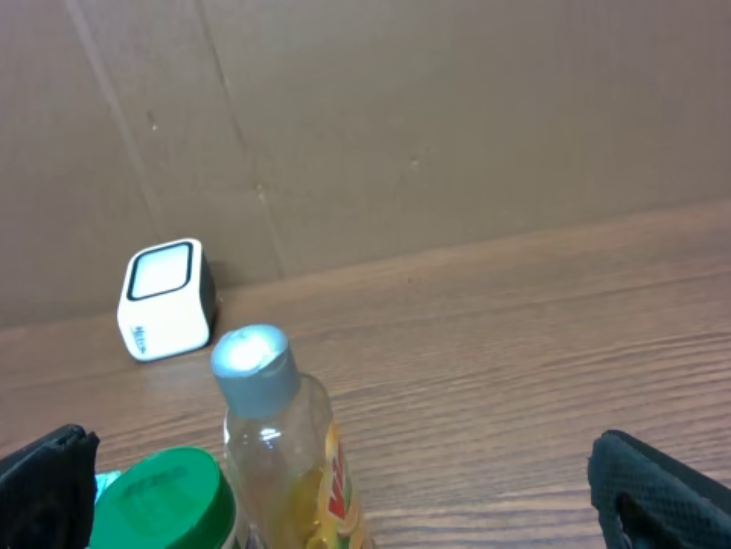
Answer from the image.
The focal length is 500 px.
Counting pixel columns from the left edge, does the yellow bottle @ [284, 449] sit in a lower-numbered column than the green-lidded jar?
no
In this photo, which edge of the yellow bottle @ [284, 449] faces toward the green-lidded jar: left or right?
left
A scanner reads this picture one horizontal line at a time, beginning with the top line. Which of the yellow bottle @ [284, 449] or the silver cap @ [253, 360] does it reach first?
the silver cap
